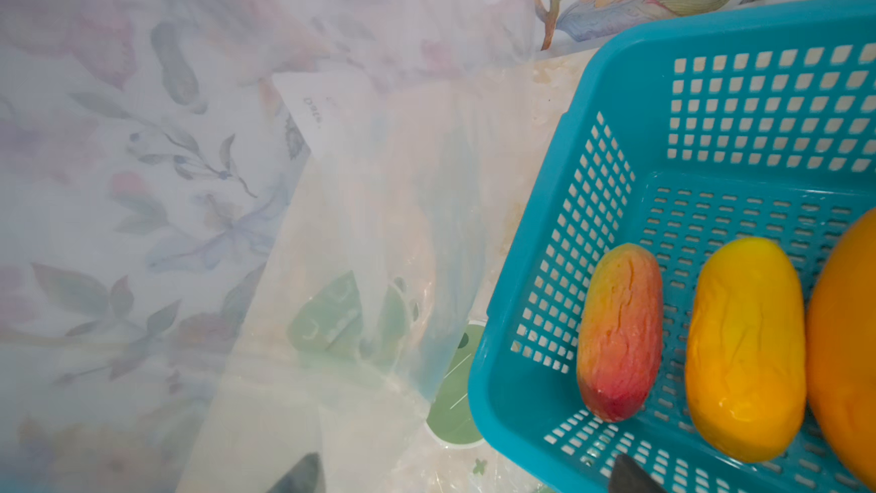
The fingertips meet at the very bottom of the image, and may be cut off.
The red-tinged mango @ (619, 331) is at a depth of 21 centimeters.
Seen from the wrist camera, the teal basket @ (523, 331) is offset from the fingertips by 3 centimeters right.
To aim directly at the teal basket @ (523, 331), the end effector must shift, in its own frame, down.
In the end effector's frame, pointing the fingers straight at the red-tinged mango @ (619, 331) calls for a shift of 9 centimeters right and 3 centimeters down.
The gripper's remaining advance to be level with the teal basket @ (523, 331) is 12 centimeters.
